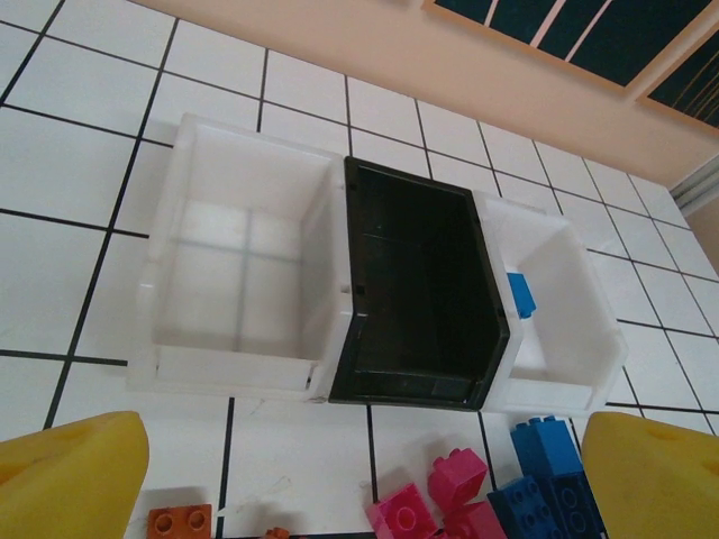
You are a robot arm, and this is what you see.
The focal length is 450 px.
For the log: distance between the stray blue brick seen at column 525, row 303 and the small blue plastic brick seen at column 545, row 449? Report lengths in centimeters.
My estimate is 12.9 cm.
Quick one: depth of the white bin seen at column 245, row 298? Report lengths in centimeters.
Its depth is about 33.7 cm.
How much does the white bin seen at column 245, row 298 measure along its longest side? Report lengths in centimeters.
It's about 18.3 cm long.
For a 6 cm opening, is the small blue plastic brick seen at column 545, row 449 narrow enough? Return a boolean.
true
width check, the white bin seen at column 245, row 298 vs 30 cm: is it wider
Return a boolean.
false
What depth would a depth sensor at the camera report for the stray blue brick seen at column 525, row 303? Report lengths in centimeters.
I'd say 40.8 cm.
